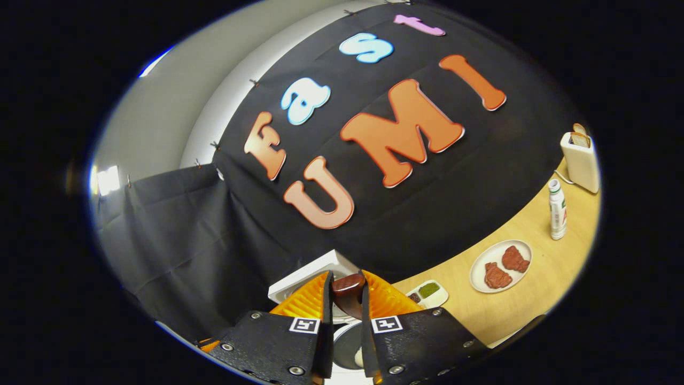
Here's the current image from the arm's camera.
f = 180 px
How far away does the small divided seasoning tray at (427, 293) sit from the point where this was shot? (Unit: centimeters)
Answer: The estimated depth of the small divided seasoning tray at (427, 293) from the camera is 44.0 cm.
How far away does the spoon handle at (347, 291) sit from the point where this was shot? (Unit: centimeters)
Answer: The estimated depth of the spoon handle at (347, 291) from the camera is 10.8 cm.
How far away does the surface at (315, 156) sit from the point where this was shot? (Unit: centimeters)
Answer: The estimated depth of the surface at (315, 156) from the camera is 70.7 cm.
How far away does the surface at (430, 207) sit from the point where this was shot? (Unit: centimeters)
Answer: The estimated depth of the surface at (430, 207) from the camera is 61.5 cm.
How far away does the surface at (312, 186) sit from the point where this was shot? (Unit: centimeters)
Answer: The estimated depth of the surface at (312, 186) from the camera is 76.6 cm.
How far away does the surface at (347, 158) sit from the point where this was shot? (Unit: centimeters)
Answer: The estimated depth of the surface at (347, 158) from the camera is 66.2 cm.
